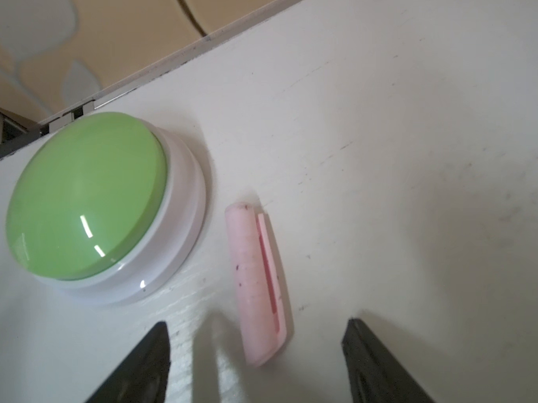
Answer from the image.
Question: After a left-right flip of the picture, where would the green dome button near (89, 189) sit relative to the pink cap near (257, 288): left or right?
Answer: right

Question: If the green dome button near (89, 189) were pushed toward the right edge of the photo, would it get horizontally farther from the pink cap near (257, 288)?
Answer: no

